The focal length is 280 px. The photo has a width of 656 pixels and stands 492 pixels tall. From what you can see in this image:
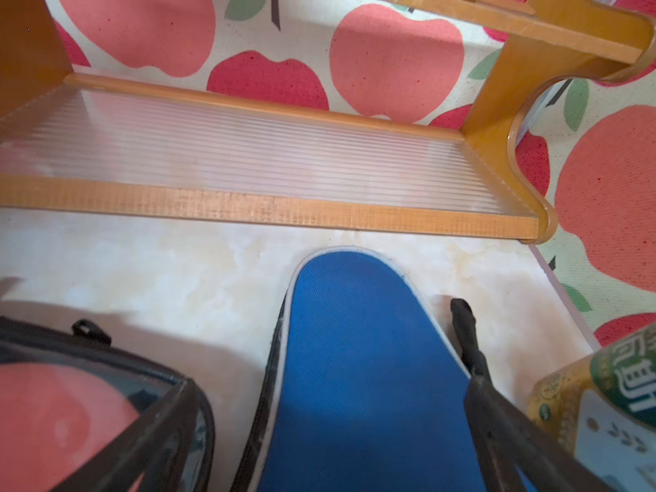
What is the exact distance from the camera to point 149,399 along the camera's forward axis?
0.385ft

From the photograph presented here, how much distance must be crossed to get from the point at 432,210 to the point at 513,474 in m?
0.209

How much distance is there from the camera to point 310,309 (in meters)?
0.153

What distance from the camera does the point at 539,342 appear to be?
0.218 m

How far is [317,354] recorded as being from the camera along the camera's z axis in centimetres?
13.7

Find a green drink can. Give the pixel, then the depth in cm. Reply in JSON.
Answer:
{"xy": [635, 405], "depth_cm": 11.6}

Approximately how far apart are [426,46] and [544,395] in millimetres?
391

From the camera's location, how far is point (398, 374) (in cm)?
13.8

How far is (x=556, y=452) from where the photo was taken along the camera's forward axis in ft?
0.213

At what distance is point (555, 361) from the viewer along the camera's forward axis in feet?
0.684

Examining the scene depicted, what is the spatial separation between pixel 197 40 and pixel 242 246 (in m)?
0.322

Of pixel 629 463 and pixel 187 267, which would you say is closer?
pixel 629 463

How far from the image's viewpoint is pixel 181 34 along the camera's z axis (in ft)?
1.198

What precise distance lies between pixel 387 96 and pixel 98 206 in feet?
1.244

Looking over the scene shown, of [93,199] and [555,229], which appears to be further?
[555,229]

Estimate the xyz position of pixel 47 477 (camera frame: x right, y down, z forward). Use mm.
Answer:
(-97, 75, 97)

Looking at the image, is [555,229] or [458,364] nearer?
[458,364]

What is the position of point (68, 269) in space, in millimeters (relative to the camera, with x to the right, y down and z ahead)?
(-166, 14, 176)
